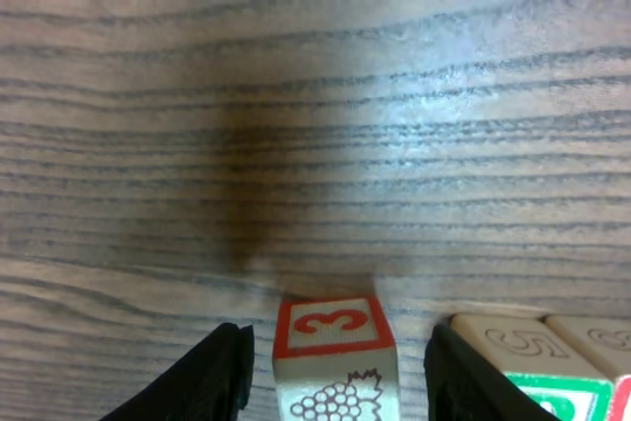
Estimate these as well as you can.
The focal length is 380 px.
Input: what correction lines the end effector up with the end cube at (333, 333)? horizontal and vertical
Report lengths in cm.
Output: Right: 0.3 cm, then up: 0.1 cm.
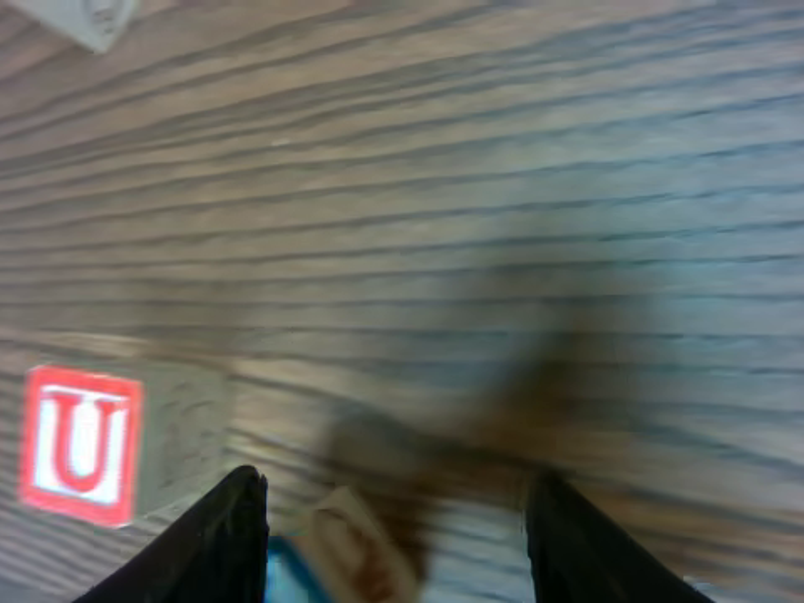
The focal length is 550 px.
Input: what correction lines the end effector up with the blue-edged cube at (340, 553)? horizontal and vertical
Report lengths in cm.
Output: Left: 1.3 cm, then down: 1.8 cm.
